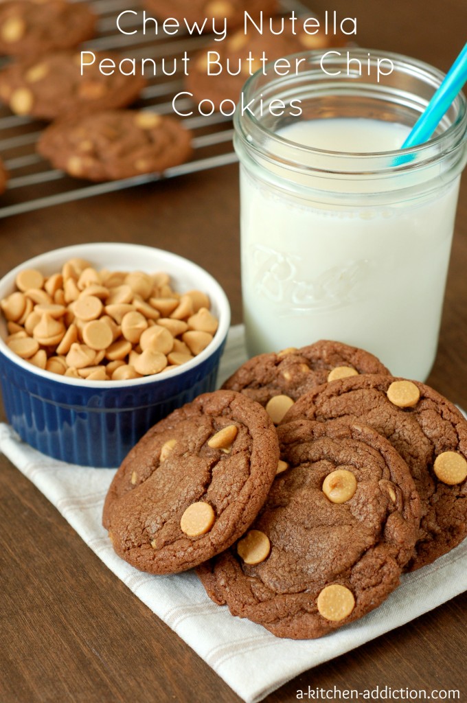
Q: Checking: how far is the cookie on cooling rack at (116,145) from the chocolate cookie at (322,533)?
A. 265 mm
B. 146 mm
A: A. 265 mm
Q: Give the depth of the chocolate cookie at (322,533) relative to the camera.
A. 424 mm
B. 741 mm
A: A. 424 mm
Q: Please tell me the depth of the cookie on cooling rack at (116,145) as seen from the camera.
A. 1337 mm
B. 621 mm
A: B. 621 mm
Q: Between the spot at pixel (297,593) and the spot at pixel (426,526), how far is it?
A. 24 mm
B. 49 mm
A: B. 49 mm
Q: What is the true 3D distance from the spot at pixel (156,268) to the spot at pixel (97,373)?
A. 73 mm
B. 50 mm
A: A. 73 mm
